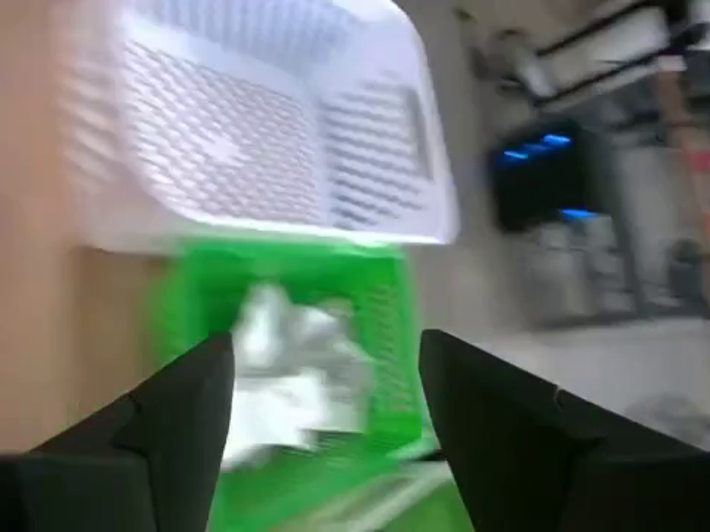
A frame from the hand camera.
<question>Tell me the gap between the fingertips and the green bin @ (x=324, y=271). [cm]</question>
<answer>Looks like 16.6 centimeters.</answer>
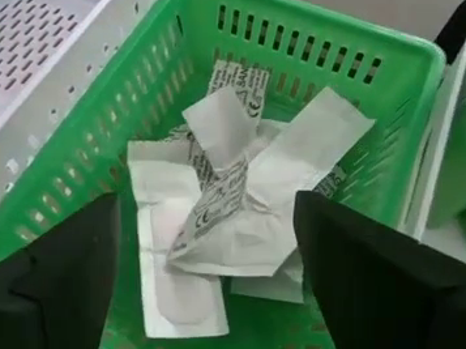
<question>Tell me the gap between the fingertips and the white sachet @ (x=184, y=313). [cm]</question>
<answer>Looks like 5.6 centimeters.</answer>
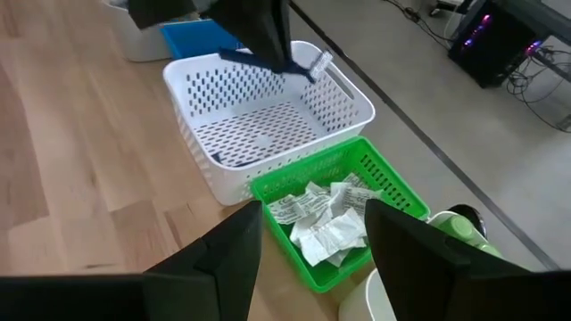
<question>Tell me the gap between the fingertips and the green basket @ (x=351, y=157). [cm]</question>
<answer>Looks like 24.6 centimeters.</answer>
